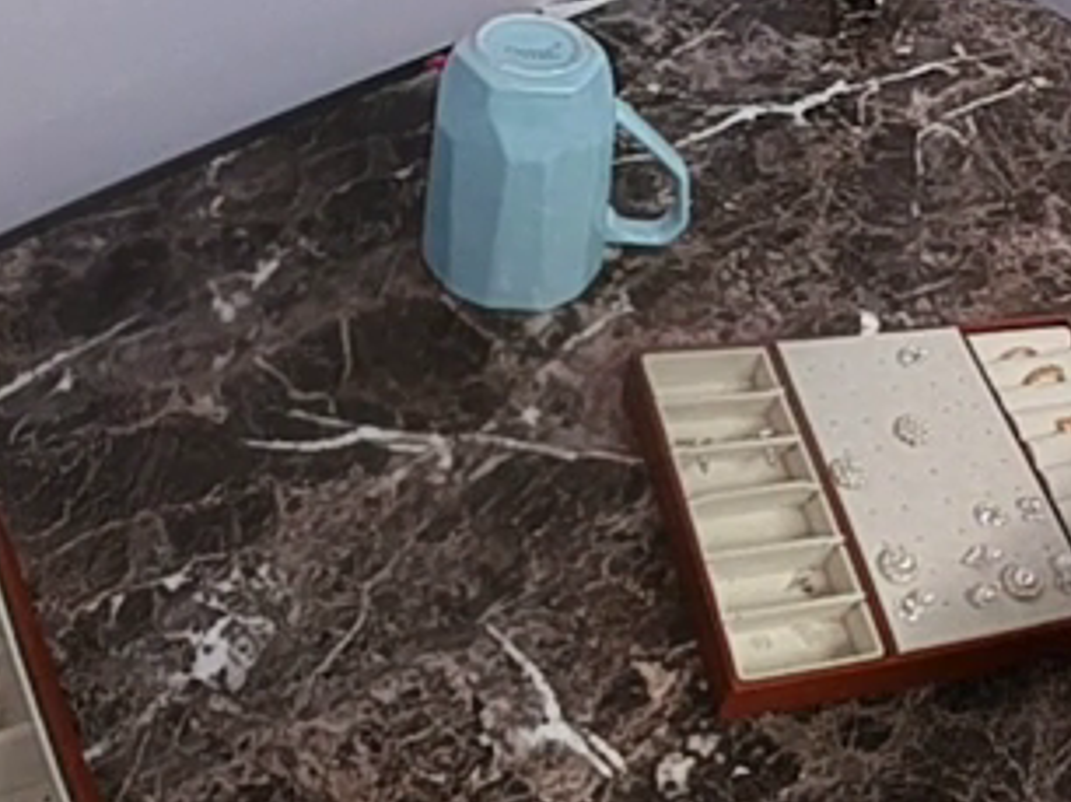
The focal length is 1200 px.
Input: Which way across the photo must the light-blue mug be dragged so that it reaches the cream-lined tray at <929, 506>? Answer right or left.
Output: right
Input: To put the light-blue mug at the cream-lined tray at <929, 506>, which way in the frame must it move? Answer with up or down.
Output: down
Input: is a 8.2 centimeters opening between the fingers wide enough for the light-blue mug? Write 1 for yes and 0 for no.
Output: 0
